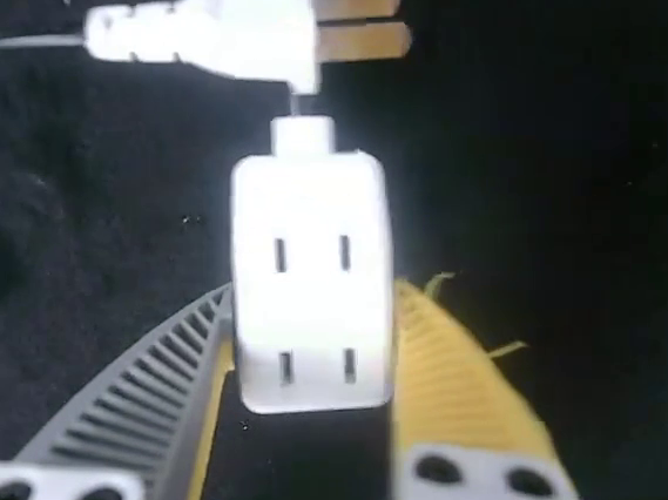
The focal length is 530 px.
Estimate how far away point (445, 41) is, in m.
0.137
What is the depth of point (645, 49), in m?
0.139
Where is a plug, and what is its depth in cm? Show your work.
Pixel: (311, 228)
Endpoints: (307, 116), (317, 409)
Span in pixels = √((317 - 307)² + (409 - 116)²) = 293 px
Physical span ≈ 6.1 cm
Depth = focal length × physical span / span in pixels = 530 × 6.1 / 293 = 11.0 cm
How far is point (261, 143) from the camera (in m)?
0.145
